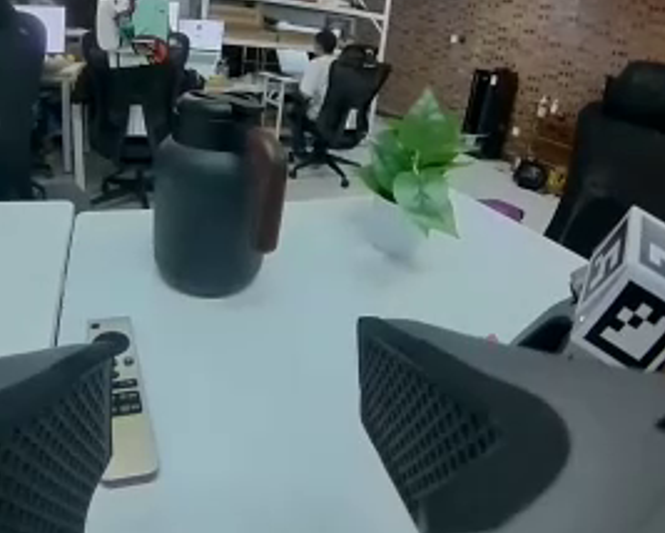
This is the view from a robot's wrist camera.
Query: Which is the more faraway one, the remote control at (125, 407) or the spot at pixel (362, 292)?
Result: Farther: the spot at pixel (362, 292)
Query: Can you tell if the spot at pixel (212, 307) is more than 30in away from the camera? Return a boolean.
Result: False
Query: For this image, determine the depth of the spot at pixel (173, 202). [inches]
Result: Estimated at 13.8in.
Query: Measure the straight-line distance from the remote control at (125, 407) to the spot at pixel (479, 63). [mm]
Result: It comes to 5281mm.
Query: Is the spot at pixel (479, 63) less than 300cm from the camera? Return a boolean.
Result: False
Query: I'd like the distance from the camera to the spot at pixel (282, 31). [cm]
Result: 279.2cm from the camera.
